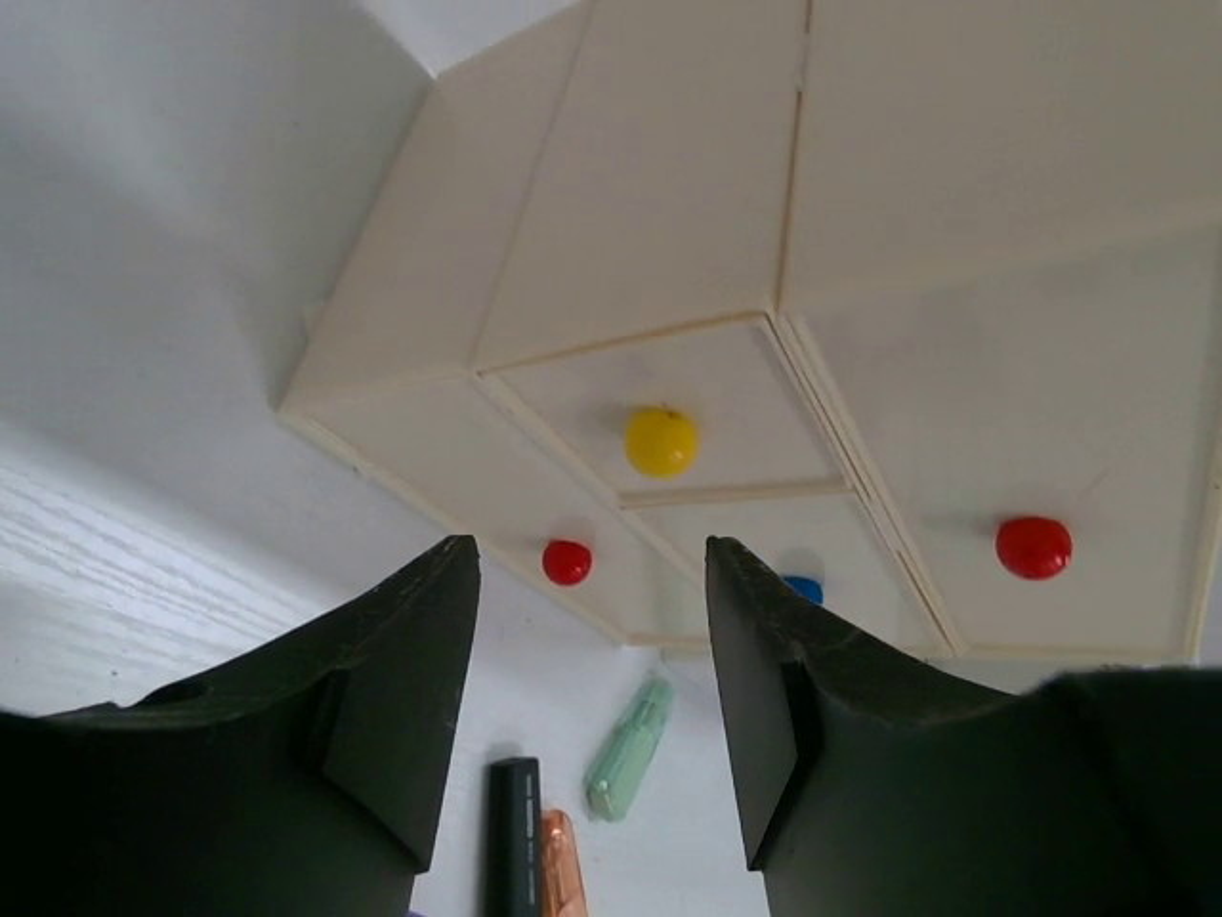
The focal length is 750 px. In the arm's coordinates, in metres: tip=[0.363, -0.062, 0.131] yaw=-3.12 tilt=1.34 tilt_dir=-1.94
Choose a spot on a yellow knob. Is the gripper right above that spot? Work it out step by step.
Yellow knob: pixel (663, 438)
Going straight down, the gripper lands at: (226, 581)
Gap right in the image ≈ 0.037 m
Gap up in the image ≈ 0.032 m
Image right, in the arm's axes = (cos(yaw), sin(yaw)) = (cos(-3.12), sin(-3.12)) = (-1.000, -0.022)
Image up, in the arm's axes = (-sin(yaw), cos(yaw)) = (0.022, -1.000)
Move = gap right × image right + gap up × image up = 0.037 × (-1.000, -0.022) + 0.032 × (0.022, -1.000) = (-0.036, -0.033) m
Target = tip + move = (0.363, -0.062) + (-0.036, -0.033) = (0.327, -0.095) m
Length of the move = √((-0.036)² + (-0.033)²) = 0.049 m
Lined up (within 0.02 m)? 0.049 ≥ 0.02, so no
